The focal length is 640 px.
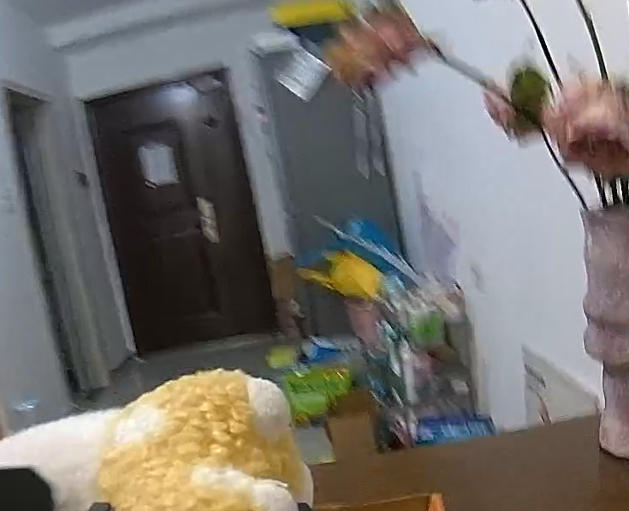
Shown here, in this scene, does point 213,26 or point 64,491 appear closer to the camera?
point 64,491

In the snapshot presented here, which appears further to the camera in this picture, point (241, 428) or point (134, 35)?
point (134, 35)

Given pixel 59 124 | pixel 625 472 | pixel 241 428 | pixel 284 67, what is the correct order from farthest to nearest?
pixel 59 124
pixel 284 67
pixel 625 472
pixel 241 428

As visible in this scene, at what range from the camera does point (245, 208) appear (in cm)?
481.2

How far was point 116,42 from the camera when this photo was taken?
461.7 cm

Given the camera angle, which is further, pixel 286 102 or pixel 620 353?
pixel 286 102

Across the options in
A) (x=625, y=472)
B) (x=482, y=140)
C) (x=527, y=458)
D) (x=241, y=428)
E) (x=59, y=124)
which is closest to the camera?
(x=241, y=428)

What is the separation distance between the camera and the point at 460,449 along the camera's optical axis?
0.650 metres

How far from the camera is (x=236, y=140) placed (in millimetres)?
4778

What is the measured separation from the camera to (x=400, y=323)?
6.975ft

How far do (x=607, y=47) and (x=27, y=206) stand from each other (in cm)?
353.8

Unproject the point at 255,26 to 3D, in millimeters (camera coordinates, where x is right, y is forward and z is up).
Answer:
(-391, 4666, 1763)

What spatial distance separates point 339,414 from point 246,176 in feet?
9.461

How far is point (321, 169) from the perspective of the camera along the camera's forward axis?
310.7cm

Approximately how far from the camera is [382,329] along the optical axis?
2475 mm

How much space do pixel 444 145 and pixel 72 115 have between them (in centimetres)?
341.0

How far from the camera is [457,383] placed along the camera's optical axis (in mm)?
2149

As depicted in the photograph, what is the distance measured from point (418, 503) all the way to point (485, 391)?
64.75 inches

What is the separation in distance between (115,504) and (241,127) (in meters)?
4.778

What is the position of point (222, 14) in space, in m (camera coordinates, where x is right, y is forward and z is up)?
(-0.629, 4.628, 1.865)

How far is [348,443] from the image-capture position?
217.1 cm

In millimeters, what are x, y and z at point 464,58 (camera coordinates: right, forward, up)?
(411, 1629, 534)

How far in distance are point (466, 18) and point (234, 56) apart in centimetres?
344.0
